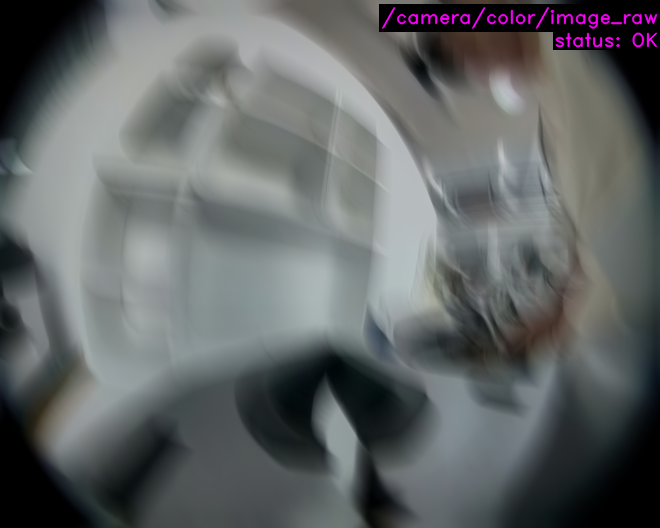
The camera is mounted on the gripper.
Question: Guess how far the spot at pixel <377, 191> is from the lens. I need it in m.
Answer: 0.705 meters.

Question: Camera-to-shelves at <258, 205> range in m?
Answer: 0.398 meters.

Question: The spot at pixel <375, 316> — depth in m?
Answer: 1.106 meters.

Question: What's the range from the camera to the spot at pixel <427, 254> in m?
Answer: 1.678 meters.

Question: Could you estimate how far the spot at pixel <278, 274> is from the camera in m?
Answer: 0.670 meters.

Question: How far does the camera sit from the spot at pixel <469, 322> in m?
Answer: 0.182 meters.

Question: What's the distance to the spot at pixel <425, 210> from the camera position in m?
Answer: 1.678 meters.

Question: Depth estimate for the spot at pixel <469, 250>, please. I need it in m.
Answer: 4.120 meters.

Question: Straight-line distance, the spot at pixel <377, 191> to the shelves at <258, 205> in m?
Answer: 0.569 meters.

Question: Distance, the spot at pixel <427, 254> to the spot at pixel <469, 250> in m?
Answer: 4.262 meters.

